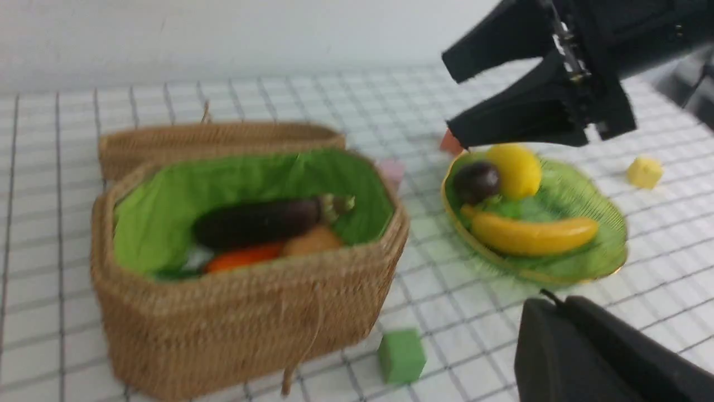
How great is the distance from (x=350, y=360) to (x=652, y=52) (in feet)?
1.23

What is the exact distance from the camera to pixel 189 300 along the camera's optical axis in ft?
1.24

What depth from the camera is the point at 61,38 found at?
2.288 feet

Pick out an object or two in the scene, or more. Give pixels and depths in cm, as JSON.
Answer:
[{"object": "plate", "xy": [608, 245], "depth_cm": 66.4}]

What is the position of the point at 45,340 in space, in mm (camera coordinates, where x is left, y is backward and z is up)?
(295, -474, -125)

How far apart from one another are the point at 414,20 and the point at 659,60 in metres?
0.67

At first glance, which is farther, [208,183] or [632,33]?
[208,183]

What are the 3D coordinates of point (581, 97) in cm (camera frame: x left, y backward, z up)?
(-12.6, -29.0, 6.2)

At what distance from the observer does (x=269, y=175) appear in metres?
0.52

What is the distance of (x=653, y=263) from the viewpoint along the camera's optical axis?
2.308 feet

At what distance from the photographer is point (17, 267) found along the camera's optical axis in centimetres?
53.0

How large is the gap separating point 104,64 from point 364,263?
551 mm

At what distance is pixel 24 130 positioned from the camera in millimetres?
697

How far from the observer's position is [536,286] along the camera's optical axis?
630mm

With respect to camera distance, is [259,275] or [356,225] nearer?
[259,275]

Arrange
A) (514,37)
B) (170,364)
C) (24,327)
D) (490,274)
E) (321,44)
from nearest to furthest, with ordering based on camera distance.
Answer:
(514,37)
(170,364)
(24,327)
(490,274)
(321,44)

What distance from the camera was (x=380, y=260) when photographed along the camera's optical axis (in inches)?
17.75

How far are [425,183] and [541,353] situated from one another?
2.174 ft
